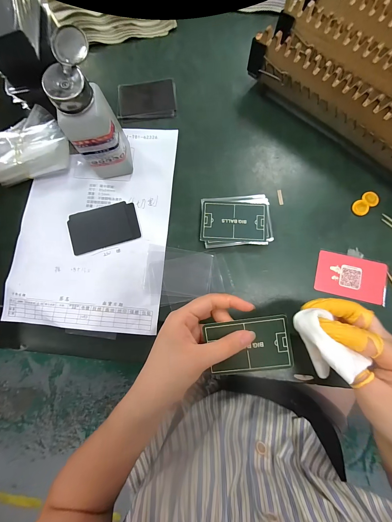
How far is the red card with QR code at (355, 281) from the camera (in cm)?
29.2
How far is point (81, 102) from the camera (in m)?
0.24
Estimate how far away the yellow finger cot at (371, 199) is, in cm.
30.5
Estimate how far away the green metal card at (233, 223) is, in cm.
29.9
